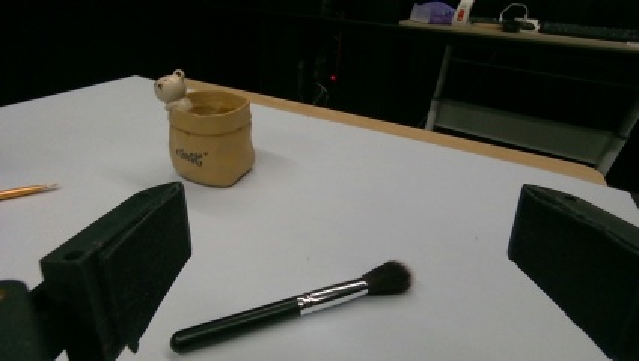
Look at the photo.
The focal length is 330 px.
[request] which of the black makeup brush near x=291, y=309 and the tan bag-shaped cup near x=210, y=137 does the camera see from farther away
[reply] The tan bag-shaped cup.
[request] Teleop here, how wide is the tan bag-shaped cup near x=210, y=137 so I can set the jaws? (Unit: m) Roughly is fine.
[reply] 0.08m.
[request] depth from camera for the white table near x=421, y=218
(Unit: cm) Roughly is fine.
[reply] 30cm.
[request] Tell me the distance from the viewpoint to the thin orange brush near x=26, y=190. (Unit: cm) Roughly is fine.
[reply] 30cm.
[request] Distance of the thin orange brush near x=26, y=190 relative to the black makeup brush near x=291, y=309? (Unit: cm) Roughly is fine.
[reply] 28cm.
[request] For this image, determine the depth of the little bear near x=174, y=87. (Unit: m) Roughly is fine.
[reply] 0.29m.
